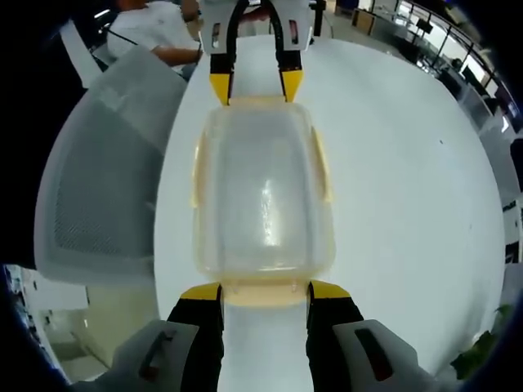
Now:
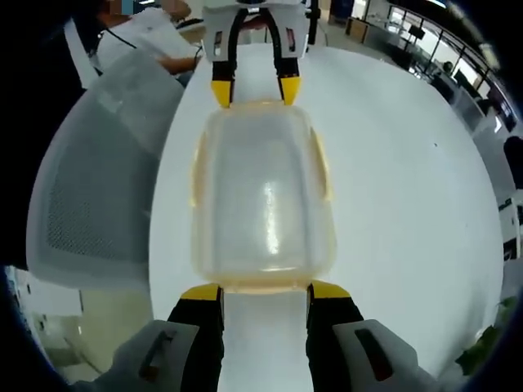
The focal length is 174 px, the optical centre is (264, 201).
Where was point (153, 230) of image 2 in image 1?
[157, 227]
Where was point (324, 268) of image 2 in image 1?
[323, 268]
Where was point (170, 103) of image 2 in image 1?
[173, 98]
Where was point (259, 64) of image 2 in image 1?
[263, 57]
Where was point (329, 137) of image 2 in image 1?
[334, 133]
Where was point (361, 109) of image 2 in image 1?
[367, 104]
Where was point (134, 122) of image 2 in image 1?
[136, 119]
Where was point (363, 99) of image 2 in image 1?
[369, 93]
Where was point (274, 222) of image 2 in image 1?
[276, 221]
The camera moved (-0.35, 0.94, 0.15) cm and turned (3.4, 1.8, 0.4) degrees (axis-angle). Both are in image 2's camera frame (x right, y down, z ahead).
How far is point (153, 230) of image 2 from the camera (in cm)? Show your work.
Match in image 1: (157, 227)
Lens distortion: too large to triangulate
Depth ≈ 20.0 cm
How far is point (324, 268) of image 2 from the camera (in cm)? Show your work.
Match in image 1: (323, 268)
Lens distortion: too large to triangulate
Depth ≈ 16.6 cm
